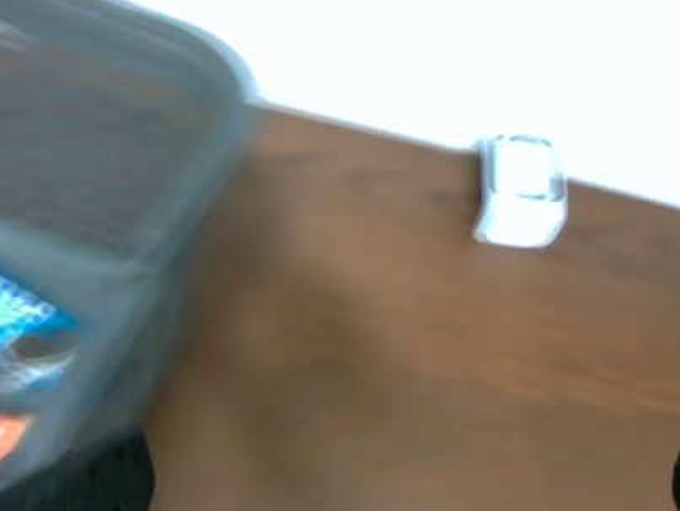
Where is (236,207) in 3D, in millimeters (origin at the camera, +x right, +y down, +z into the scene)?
(-111, -52, 629)

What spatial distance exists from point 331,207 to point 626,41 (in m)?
0.386

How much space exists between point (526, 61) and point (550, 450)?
0.435 m

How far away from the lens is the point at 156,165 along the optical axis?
412mm

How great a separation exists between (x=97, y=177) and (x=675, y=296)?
0.676 m

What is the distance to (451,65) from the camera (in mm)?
644

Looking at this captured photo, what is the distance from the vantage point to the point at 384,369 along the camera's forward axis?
21.49 inches

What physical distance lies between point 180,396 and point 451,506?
0.848 ft

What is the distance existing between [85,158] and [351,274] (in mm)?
280

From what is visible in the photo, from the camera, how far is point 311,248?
2.017ft

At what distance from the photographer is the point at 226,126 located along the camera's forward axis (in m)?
0.323

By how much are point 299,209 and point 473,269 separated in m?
0.215

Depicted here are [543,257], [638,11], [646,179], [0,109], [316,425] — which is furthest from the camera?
[646,179]

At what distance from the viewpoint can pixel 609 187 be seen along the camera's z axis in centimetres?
76.1

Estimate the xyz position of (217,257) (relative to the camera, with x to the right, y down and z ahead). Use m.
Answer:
(-0.123, 0.002, 0.588)

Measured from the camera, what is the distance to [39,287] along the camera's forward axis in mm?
505

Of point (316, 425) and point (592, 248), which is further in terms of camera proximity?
point (592, 248)

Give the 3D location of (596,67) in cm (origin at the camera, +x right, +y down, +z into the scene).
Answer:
(30.1, -22.2, 61.7)

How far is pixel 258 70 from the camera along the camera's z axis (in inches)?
27.25

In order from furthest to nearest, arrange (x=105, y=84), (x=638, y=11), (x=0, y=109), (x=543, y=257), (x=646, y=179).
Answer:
(x=646, y=179)
(x=543, y=257)
(x=638, y=11)
(x=0, y=109)
(x=105, y=84)

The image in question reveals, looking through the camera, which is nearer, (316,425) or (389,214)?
(316,425)

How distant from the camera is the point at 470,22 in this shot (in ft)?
1.972

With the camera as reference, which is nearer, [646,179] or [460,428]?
[460,428]
